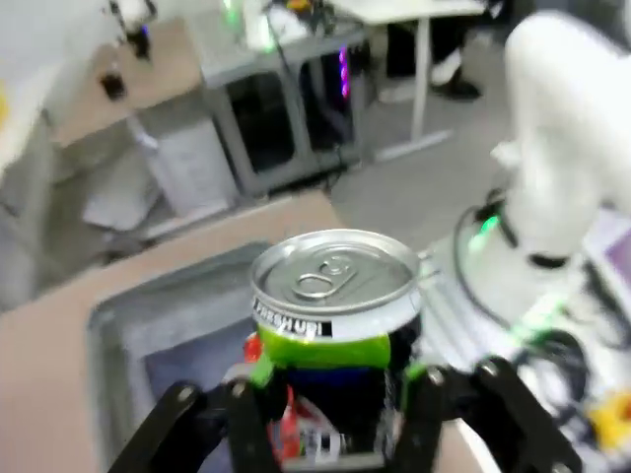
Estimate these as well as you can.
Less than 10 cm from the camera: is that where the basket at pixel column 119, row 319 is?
No.
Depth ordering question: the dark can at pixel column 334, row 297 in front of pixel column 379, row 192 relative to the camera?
Yes.
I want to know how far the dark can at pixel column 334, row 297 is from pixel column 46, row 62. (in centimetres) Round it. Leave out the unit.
278
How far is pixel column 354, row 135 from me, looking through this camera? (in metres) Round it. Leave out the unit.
1.54
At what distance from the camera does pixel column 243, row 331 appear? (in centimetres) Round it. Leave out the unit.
36
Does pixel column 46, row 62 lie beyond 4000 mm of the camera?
No.
